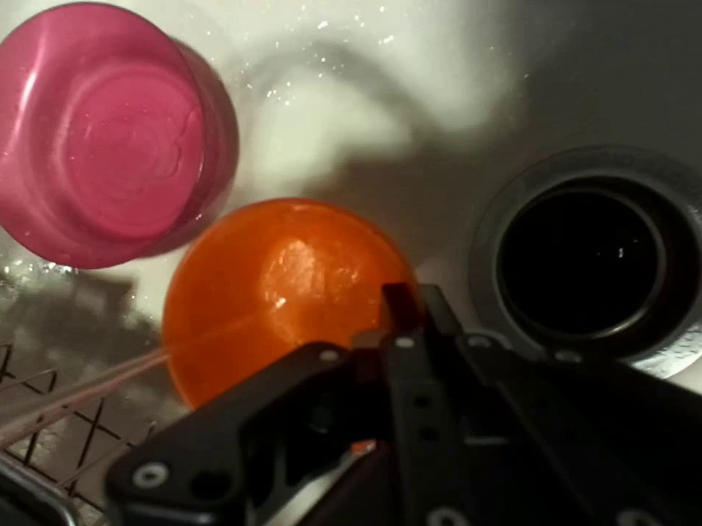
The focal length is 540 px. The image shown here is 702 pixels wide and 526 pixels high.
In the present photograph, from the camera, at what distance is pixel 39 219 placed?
0.264 metres

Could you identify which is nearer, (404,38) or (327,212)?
(327,212)

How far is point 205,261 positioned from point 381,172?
0.120 meters

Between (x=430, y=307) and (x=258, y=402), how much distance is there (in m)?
0.065

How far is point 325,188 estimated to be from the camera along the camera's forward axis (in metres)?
0.275

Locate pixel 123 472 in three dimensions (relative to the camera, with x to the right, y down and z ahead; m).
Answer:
(-0.036, 0.033, 0.083)

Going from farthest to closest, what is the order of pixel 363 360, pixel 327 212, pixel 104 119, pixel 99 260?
pixel 104 119 → pixel 99 260 → pixel 327 212 → pixel 363 360

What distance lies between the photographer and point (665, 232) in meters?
0.256

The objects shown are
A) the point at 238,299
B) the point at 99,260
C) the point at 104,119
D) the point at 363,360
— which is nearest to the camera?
the point at 363,360

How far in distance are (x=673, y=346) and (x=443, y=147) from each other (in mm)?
138

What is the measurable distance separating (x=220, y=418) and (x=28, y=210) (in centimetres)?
22.3

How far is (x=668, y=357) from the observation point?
0.835 ft

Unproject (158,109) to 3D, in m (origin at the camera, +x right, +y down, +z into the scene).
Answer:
(-0.102, -0.082, 0.278)

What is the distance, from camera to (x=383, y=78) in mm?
265

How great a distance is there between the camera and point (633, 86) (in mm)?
249

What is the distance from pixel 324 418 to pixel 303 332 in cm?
8.8

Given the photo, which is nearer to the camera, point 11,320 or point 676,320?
point 676,320

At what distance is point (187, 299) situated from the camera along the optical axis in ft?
0.581

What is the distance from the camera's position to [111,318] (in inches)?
11.48

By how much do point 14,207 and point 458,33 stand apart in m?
0.232

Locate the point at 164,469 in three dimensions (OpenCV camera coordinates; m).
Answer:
(-0.030, 0.033, 0.084)

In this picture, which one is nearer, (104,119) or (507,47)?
(507,47)

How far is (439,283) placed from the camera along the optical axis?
27.0 centimetres
